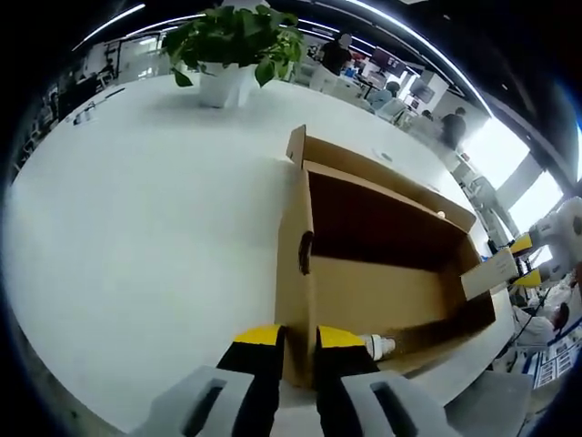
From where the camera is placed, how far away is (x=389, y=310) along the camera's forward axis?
0.21m

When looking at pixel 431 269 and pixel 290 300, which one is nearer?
pixel 290 300

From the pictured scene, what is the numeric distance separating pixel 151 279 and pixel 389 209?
0.842ft

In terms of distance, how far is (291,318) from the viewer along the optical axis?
10.8cm

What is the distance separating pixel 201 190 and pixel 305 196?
0.16m

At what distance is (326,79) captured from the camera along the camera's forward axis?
1882mm

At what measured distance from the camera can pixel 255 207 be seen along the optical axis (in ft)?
0.77

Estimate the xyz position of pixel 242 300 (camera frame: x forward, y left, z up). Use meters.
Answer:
(0.168, 0.054, -0.060)

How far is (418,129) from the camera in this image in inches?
86.59

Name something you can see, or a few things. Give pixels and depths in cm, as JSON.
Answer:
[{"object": "shoe box", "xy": [363, 291], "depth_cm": 21.1}, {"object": "white table", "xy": [136, 228], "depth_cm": 16.4}]

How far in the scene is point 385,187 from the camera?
1.102 feet

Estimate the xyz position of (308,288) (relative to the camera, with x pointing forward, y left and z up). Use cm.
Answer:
(9.4, -0.4, -2.6)

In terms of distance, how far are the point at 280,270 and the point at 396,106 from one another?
289.6cm

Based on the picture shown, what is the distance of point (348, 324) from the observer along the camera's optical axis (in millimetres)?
183

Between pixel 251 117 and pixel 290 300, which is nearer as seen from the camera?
pixel 290 300

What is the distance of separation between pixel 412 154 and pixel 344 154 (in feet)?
1.85

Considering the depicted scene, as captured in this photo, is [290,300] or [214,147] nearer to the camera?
[290,300]

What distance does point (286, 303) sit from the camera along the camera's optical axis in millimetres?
125
